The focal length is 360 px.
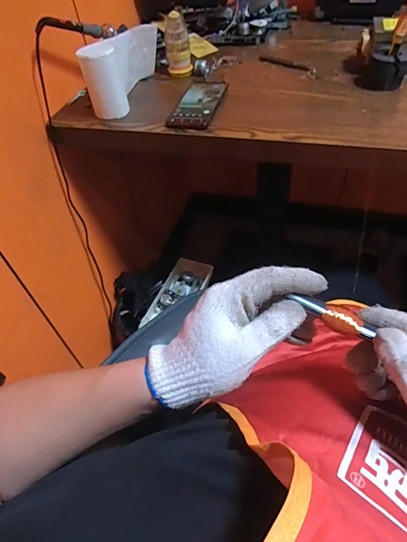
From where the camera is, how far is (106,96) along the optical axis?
0.598 meters

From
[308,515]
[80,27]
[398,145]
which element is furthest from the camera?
[80,27]

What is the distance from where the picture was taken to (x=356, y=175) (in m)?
1.216

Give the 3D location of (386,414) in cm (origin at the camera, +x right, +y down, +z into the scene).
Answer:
(15.9, 12.5, 31.4)

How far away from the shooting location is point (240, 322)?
0.302m

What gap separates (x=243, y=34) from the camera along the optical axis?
0.843 meters

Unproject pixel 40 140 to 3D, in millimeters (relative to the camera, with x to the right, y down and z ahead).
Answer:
(-285, -229, 632)

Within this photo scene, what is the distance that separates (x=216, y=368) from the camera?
288mm

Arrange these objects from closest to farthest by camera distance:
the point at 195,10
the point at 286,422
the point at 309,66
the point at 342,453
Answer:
1. the point at 342,453
2. the point at 286,422
3. the point at 309,66
4. the point at 195,10

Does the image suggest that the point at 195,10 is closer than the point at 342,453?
No

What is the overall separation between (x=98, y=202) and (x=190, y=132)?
1.383 ft

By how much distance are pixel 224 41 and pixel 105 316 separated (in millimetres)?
724

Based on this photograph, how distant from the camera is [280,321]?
0.966 ft

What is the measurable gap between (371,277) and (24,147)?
3.453 feet

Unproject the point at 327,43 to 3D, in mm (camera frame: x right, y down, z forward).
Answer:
(265, -486, 770)

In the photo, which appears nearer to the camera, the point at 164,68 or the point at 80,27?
the point at 80,27

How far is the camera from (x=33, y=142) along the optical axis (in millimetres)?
619

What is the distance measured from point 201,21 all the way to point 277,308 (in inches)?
32.77

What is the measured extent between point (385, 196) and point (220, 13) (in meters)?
0.756

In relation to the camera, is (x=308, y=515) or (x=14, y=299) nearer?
(x=308, y=515)

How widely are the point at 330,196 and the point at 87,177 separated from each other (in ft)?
2.861

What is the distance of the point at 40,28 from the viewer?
54.1 cm

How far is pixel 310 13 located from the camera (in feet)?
2.961
